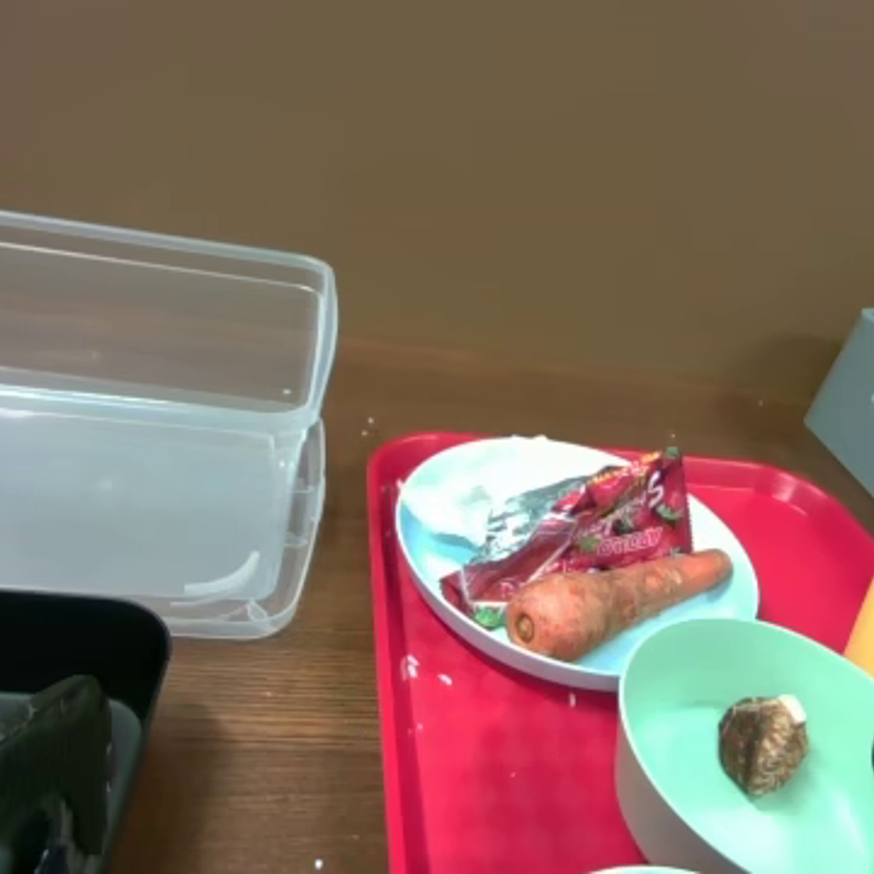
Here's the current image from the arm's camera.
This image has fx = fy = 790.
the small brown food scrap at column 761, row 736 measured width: 3 centimeters
